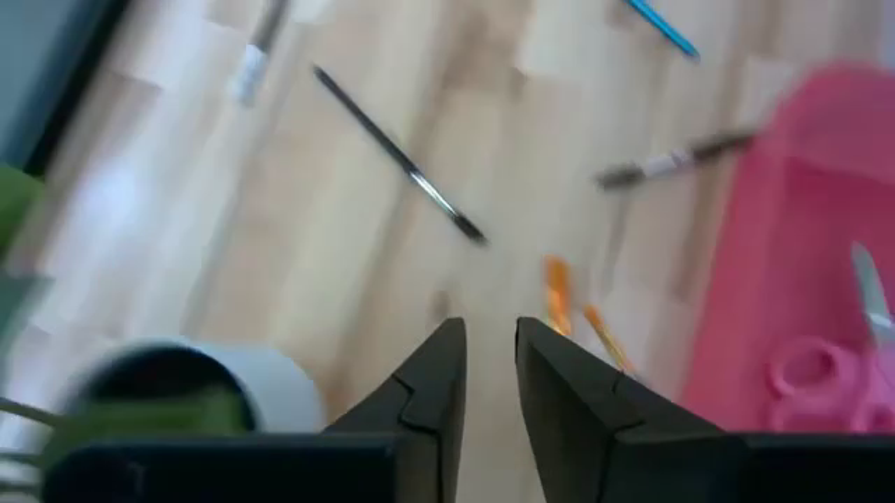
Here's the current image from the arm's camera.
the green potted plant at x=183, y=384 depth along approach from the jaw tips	56 millimeters
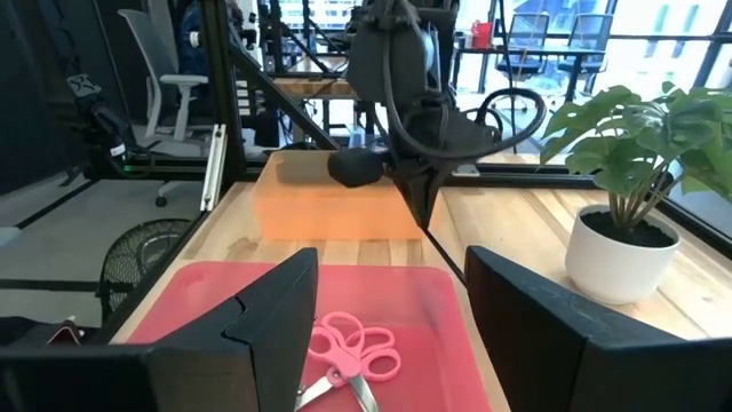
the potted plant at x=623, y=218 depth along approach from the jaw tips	261 millimeters
